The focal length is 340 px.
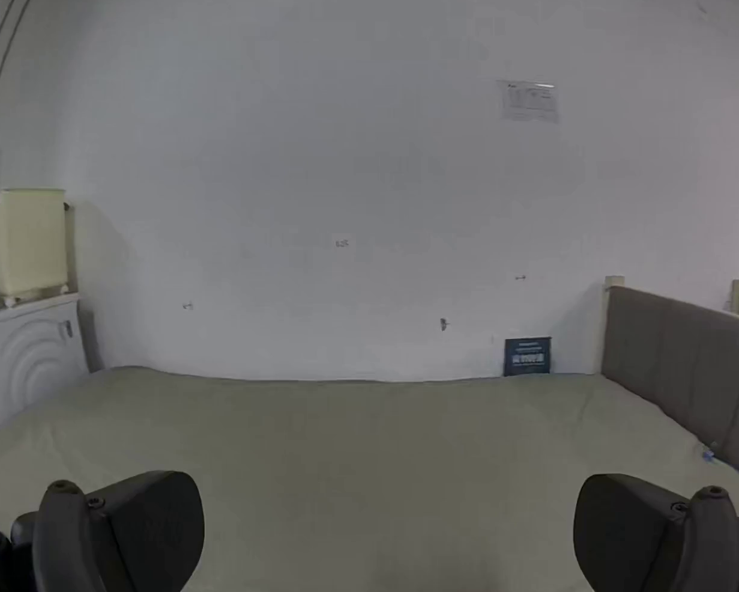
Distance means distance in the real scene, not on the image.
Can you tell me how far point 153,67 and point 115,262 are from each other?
0.92 meters

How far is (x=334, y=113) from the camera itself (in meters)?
1.11

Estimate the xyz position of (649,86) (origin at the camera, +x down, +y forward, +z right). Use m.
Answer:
(-0.899, 0.919, 1.139)

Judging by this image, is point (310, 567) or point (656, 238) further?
point (656, 238)

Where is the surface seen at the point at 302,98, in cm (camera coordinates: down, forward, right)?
(-72.4, 111.1, -25.6)

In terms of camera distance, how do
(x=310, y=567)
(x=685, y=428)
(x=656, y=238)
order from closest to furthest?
1. (x=310, y=567)
2. (x=685, y=428)
3. (x=656, y=238)

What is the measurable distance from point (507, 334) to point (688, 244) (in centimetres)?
92.4

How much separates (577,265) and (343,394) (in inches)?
36.77

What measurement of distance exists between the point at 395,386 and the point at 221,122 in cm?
117.9

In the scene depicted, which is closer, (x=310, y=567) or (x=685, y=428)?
(x=310, y=567)

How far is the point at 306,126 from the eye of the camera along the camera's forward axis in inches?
44.30

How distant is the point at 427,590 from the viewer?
341 mm

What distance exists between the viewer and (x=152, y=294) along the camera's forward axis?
1.28 metres

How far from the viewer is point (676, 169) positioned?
37.65 inches

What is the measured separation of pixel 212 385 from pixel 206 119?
102.4 centimetres

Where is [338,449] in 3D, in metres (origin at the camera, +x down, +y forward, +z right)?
(0.347, 0.724, -0.075)

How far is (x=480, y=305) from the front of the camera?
1.14 metres

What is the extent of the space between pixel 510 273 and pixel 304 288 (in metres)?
0.73

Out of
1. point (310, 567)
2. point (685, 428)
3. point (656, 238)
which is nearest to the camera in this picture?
point (310, 567)

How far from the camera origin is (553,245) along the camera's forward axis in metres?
1.08

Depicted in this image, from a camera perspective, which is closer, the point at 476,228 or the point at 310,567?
the point at 310,567

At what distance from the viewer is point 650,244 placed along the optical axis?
40.32 inches

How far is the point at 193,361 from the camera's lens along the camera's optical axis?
1288mm
